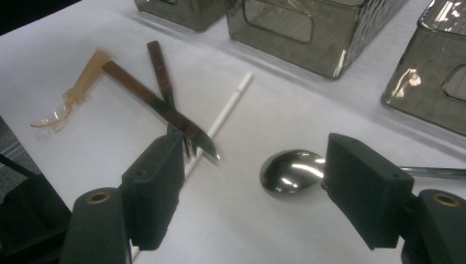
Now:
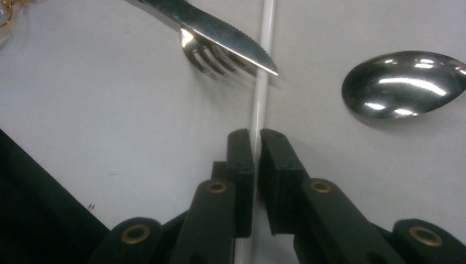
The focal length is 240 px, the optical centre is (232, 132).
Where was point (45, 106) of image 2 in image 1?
[78, 169]
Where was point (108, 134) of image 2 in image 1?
hidden
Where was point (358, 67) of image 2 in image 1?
[272, 157]
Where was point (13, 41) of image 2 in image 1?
[67, 126]
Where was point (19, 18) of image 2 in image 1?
[74, 111]
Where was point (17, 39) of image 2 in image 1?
[70, 124]
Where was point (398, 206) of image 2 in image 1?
[279, 250]
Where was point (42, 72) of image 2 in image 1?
[80, 147]
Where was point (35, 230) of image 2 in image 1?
[57, 249]
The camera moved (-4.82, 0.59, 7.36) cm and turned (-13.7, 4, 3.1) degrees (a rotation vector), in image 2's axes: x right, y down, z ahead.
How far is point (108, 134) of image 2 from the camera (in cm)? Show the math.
Match in image 1: hidden, so can't triangulate
Depth ≈ 12.4 cm
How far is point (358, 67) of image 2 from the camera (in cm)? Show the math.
Match in image 1: (272, 157)
Lens distortion: small
With the camera's turn undone = (272, 157) rotated by (13.7, -4, -3.1) degrees = (255, 98)
Parallax in x = 255 - 358 = -103 px
Pixels from centre = 255 - 232 = 23 px
Depth = (focal length · move right - pixels from centre · move ahead) / parallax = (240 · (-4.82) - 23 · 7.36) / (-103) = (-1156.8 - 169.28) / (-103) = -1326.08 / (-103) = 12.9 cm
